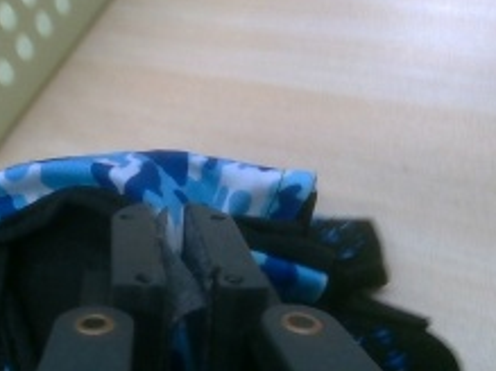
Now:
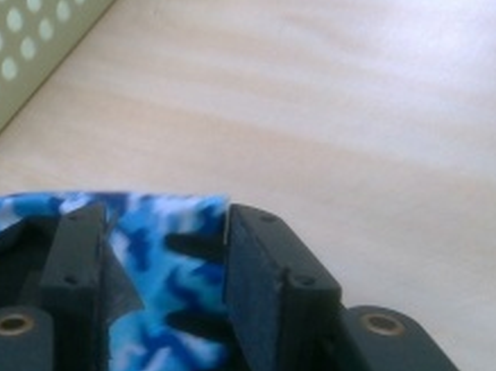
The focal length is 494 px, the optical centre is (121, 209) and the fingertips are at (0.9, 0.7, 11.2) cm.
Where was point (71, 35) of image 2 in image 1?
[89, 7]
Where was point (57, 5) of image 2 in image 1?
out of view
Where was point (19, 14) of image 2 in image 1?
out of view
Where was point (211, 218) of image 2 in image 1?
[293, 199]
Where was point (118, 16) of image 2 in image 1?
out of view
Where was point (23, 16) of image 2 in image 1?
out of view
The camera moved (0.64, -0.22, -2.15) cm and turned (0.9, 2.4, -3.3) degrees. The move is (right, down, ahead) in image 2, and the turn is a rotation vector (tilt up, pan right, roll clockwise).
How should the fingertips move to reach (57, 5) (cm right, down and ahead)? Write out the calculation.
Same point in image 1: out of view, so can't triangulate
Depth ≈ 23.8 cm
Right of the camera = (x - centre x) × depth / focal length = (57 - 121) × 23.8 / 494 = -3.1 cm
Down from the camera = (y - centre y) × depth / focal length = (5 - 209) × 23.8 / 494 = -9.8 cm
From the fingertips = (right, down, depth) - fingertips = (-3.1, -9.8, 23.8) - (0.9, 0.7, 11.2) = (-4.0, -10.5, 12.6) cm
Between the fingers? no
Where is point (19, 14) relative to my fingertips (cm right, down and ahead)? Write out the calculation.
Same point in image 1: out of view, so can't triangulate
Depth ≈ 22.0 cm
Right of the camera = (x - centre x) × depth / focal length = (19 - 121) × 22.0 / 494 = -4.5 cm
Down from the camera = (y - centre y) × depth / focal length = (14 - 209) × 22.0 / 494 = -8.7 cm
From the fingertips = (right, down, depth) - fingertips = (-4.5, -8.7, 22.0) - (0.9, 0.7, 11.2) = (-5.4, -9.4, 10.8) cm
Between the fingers? no
